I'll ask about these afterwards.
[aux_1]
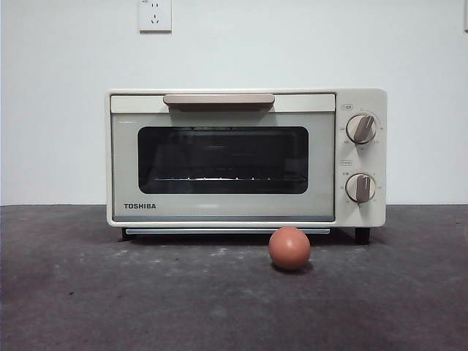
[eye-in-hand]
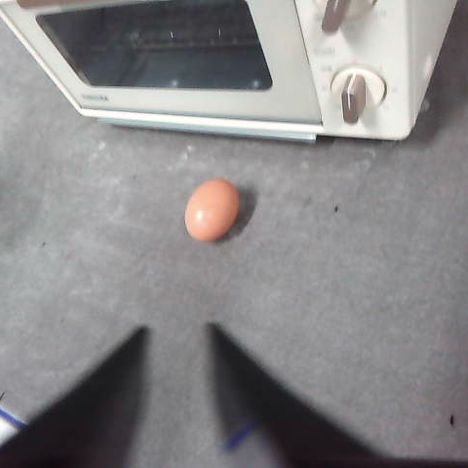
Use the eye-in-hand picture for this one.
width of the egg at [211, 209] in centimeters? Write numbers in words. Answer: five centimetres
